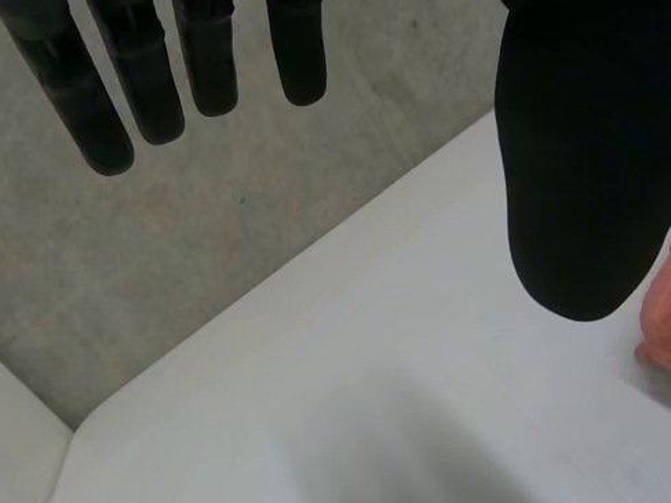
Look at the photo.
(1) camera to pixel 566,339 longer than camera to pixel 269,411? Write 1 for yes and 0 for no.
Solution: 0
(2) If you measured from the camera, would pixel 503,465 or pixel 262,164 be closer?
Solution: The closer one is pixel 503,465.
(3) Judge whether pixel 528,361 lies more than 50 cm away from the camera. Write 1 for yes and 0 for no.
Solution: 0
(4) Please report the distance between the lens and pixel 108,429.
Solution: Somewhere near 59.5 cm.
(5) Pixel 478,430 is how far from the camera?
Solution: Somewhere near 29.2 cm.
